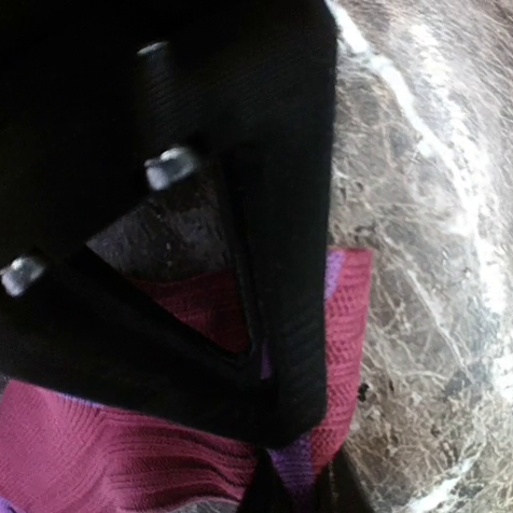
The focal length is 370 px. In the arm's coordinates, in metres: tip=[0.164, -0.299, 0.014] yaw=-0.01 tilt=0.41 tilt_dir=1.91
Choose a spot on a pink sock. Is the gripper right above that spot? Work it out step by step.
Pink sock: pixel (52, 453)
Going straight down, the gripper lands at: (304, 452)
Offset right in the picture: about -0.107 m
Offset up in the picture: about -0.026 m
Picture right, in the arm's axes = (cos(yaw), sin(yaw)) = (cos(-0.01), sin(-0.01)) = (1.000, -0.010)
Picture up, in the arm's axes = (-sin(yaw), cos(yaw)) = (0.010, 1.000)
Move = offset right * picture right + offset up * picture up = -0.107 * (1.000, -0.010) + (-0.026) * (0.010, 1.000) = (-0.107, -0.025) m
New position = tip + move = (0.164, -0.299) + (-0.107, -0.025) = (0.057, -0.324) m
Distance to move = sqrt((-0.107)^2 + (-0.025)^2) = 0.110 m
Lined up (within 0.02 m)? 0.110 >= 0.02, so no
